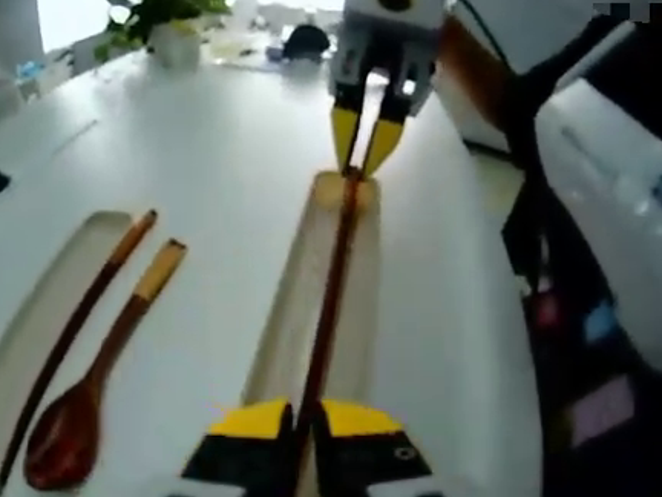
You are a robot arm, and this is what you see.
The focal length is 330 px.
z offset the white table located at (190, 126) from the long dark chopstick located at (328, 310)	18.9 cm
more remote of pixel (305, 169) and the wooden spoon located at (91, 387)	pixel (305, 169)
pixel (262, 29) vs the narrow translucent tray located at (313, 341) closest	the narrow translucent tray located at (313, 341)
